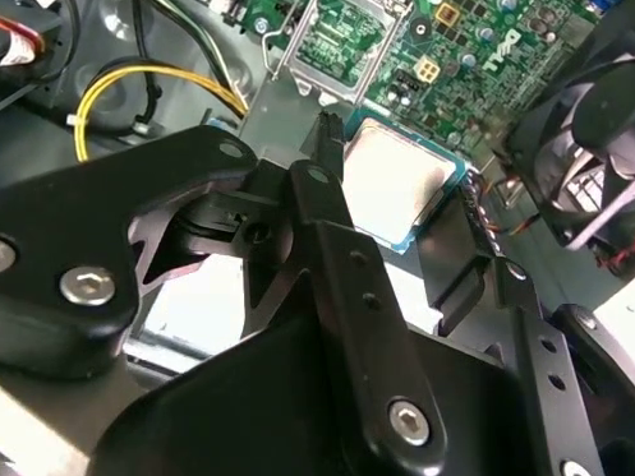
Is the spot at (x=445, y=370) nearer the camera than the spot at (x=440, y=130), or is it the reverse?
The spot at (x=445, y=370).
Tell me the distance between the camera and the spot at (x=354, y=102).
About 27.5 centimeters.
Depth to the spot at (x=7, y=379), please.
About 6.3 centimeters.
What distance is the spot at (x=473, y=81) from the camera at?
About 28.7 centimeters.
